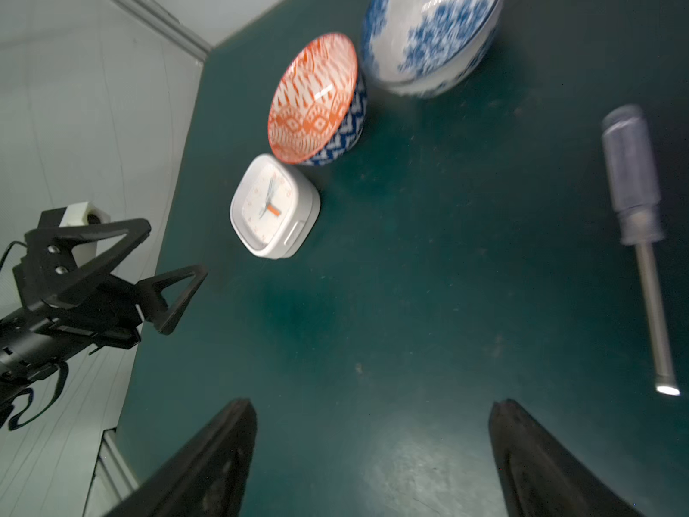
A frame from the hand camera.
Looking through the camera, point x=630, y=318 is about 6.0 in away.
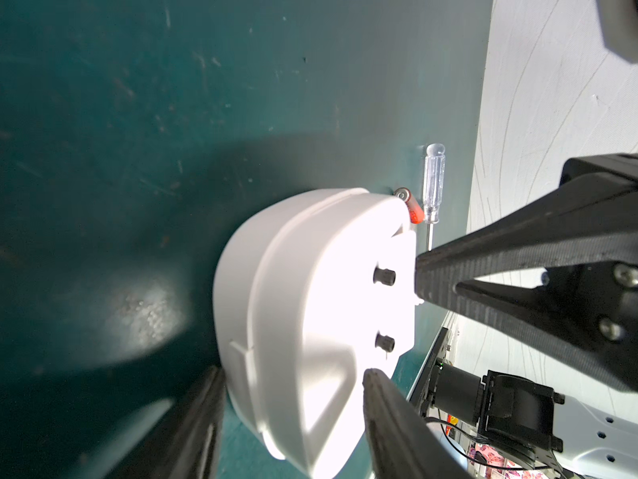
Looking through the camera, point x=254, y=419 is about 3.2 in away.
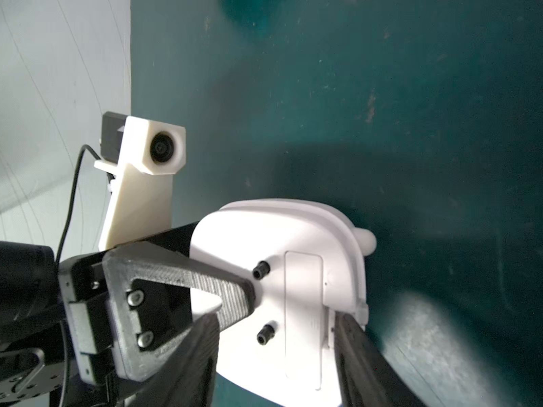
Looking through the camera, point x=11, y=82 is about 16.8 in away.
